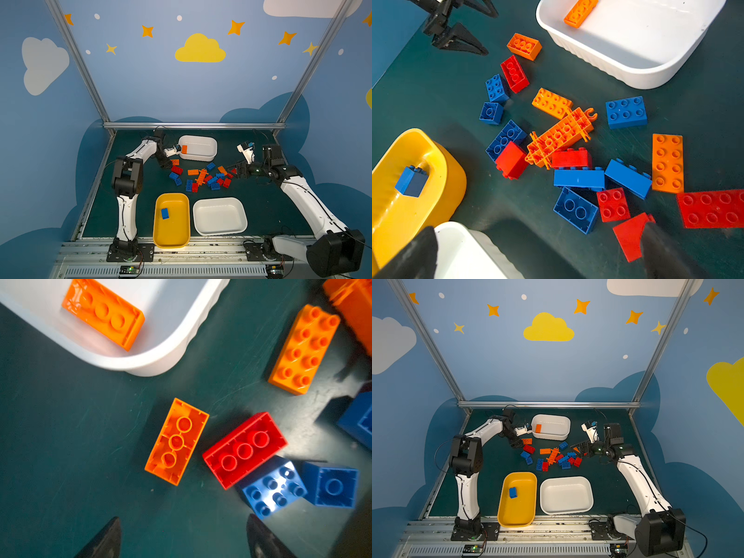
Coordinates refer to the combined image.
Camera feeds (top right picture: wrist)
The range from the camera to the thin red plate near x=719, y=208 is 22.4cm.
I need to move sideways to line up with the thin red plate near x=719, y=208, and the move is 18.7cm to the right.
